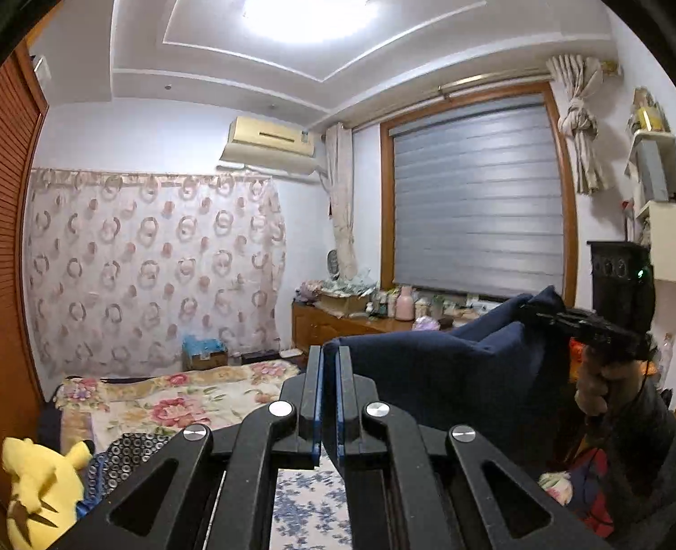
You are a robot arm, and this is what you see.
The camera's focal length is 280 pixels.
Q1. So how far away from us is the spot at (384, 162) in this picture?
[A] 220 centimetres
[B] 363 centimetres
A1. [A] 220 centimetres

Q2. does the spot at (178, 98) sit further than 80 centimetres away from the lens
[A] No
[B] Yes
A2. [B] Yes

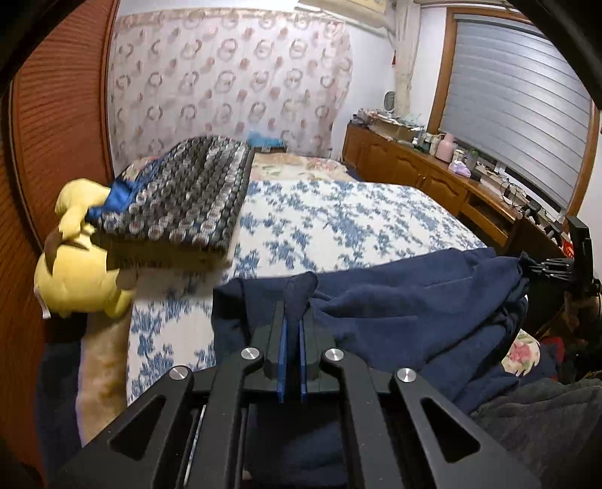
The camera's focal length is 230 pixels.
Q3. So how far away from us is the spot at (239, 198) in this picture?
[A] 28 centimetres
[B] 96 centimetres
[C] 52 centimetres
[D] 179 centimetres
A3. [A] 28 centimetres

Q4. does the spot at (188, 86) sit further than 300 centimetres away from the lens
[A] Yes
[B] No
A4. [B] No

